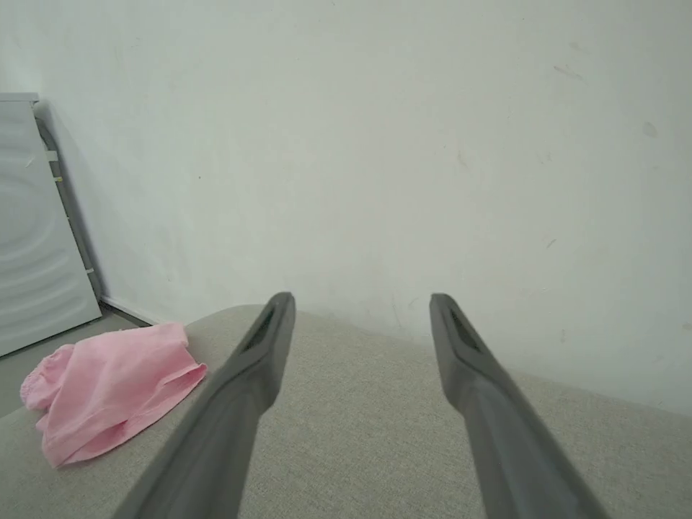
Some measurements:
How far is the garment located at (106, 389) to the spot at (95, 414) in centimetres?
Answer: Approximately 2.5 centimeters
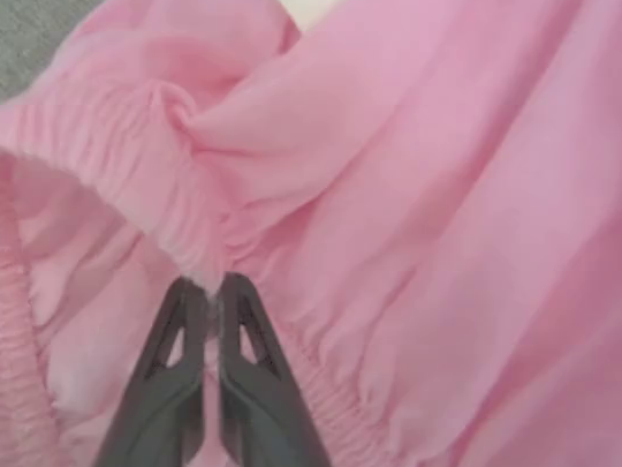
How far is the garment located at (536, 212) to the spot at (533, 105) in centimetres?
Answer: Approximately 2.5 centimeters
